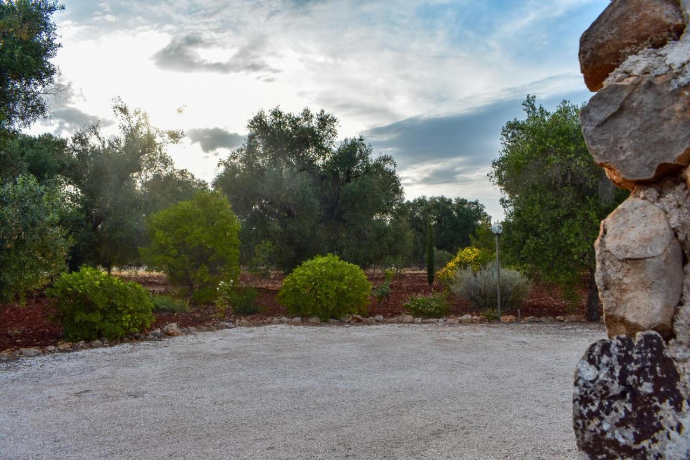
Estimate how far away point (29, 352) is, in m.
8.516
